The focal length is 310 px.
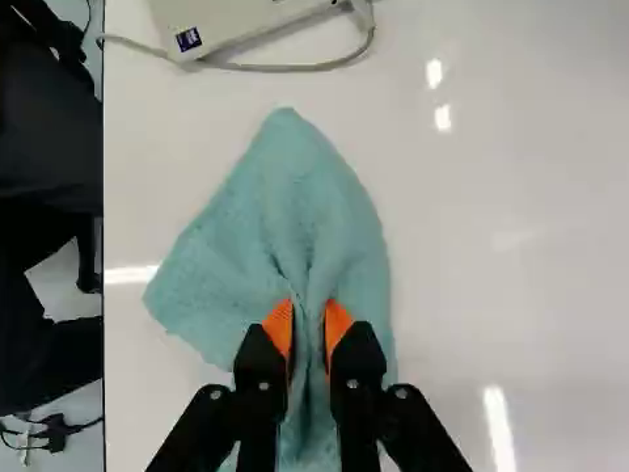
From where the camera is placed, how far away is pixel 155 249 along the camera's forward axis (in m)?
0.234

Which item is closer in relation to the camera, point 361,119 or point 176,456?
point 176,456

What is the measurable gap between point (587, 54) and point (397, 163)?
0.605ft

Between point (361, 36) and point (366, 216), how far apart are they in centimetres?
16.3

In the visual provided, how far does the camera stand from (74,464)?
0.884 m

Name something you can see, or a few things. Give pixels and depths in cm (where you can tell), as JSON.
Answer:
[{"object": "green towel", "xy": [312, 227], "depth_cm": 19.9}, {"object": "cable", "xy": [294, 67]}, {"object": "white table", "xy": [557, 273], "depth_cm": 22.4}]

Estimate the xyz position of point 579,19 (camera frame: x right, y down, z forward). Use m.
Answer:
(0.222, -0.181, 0.273)

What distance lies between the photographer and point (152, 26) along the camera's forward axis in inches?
10.97

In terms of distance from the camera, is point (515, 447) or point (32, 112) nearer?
point (515, 447)

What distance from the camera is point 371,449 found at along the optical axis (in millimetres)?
97

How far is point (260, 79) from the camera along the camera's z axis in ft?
0.872

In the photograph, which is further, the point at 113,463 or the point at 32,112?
the point at 32,112

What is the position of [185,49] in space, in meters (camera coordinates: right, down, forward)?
(-0.105, -0.150, 0.260)

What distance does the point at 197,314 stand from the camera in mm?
195

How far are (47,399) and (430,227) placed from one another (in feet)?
2.158

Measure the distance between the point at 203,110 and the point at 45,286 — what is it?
3.741 feet

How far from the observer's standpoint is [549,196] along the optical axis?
23.8cm

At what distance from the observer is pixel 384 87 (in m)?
0.261
